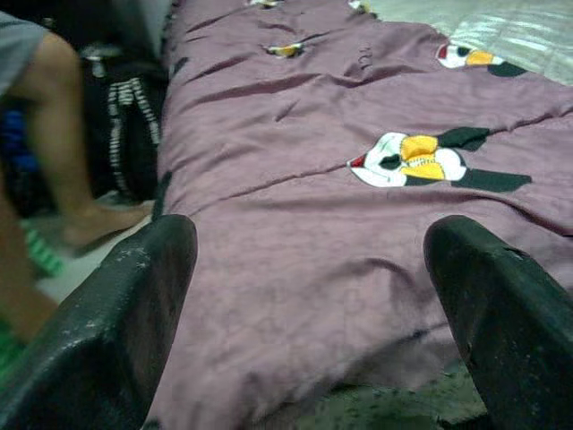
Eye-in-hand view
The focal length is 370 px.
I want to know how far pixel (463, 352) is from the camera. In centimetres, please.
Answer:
Approx. 8.4 cm
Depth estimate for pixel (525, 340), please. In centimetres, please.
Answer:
Approx. 6.2 cm
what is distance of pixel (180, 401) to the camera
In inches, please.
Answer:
Approx. 8.0 in
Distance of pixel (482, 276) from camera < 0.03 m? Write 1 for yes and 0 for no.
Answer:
0
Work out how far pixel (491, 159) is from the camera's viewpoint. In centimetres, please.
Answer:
Approx. 30.9 cm
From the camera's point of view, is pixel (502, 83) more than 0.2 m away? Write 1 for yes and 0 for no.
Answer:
1
